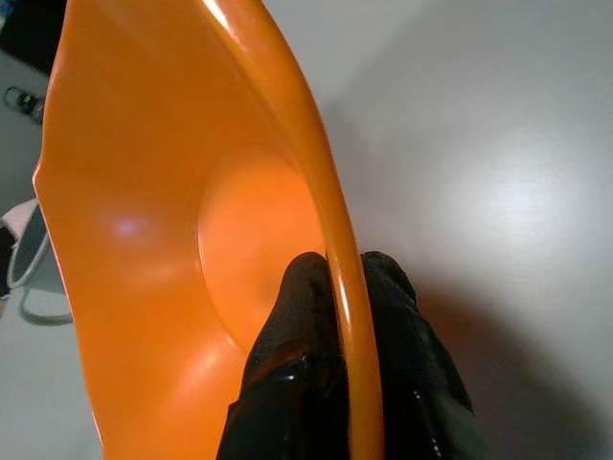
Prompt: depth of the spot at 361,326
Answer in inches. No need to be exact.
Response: 2 in

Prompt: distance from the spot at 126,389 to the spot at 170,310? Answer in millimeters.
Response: 39 mm

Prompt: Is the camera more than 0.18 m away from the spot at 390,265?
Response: no

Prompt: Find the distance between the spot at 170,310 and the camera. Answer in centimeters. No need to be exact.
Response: 18 cm

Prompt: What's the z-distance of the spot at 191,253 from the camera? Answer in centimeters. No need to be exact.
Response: 18 cm

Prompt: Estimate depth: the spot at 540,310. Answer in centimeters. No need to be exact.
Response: 11 cm

